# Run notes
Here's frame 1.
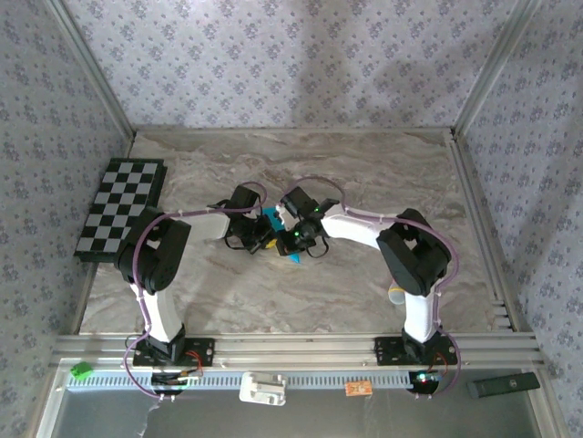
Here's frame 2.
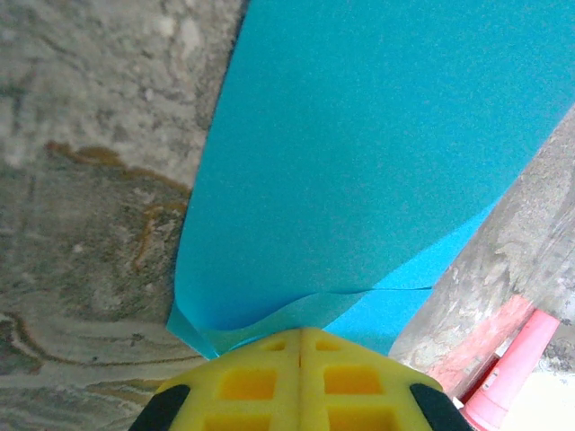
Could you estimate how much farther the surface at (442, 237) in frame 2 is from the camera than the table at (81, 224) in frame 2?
2.7 inches
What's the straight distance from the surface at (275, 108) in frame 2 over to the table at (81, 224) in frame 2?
1.2 inches
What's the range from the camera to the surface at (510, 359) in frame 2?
13.7 inches
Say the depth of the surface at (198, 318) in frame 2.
2.6 inches
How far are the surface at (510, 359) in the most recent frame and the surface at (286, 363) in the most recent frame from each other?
14.7 inches
